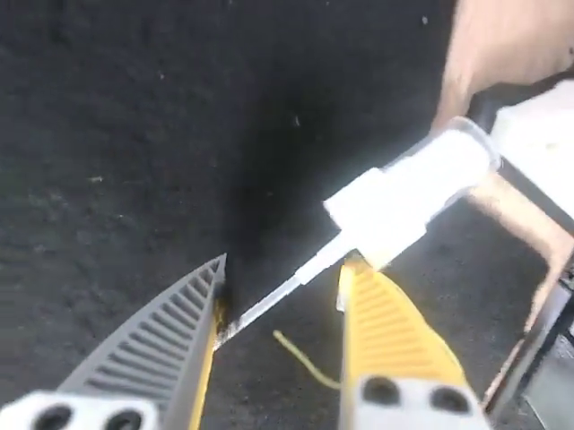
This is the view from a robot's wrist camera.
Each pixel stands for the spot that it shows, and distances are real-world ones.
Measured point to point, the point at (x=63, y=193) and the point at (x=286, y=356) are 9 centimetres apart.
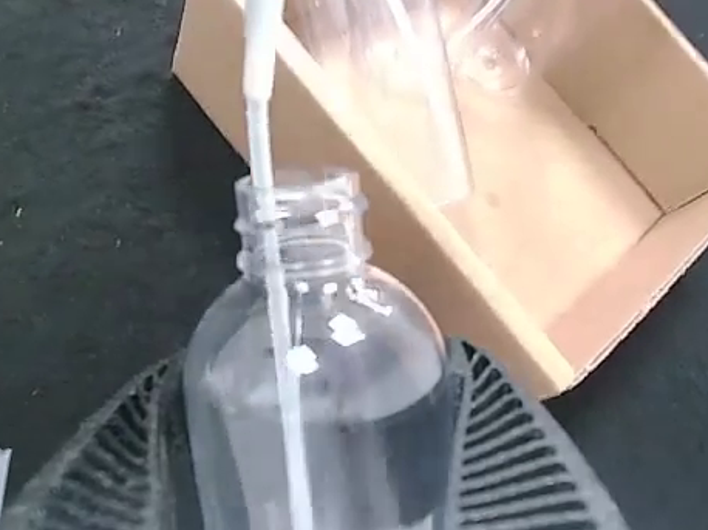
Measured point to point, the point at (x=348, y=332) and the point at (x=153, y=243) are 12 centimetres apart.
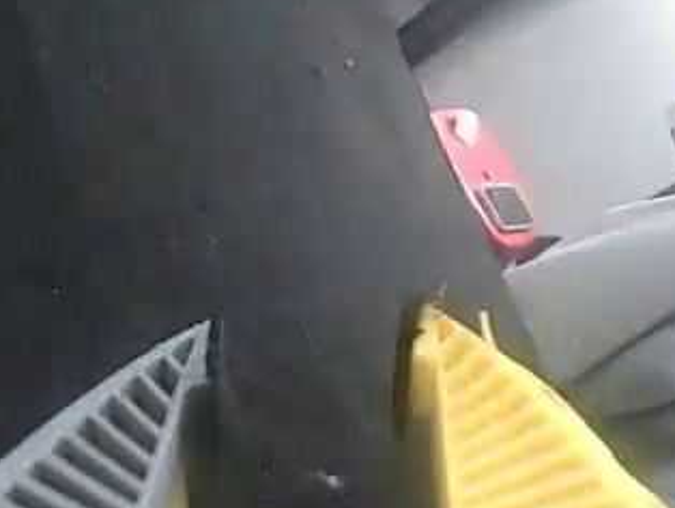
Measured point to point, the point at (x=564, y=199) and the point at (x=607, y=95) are 28 centimetres apart.
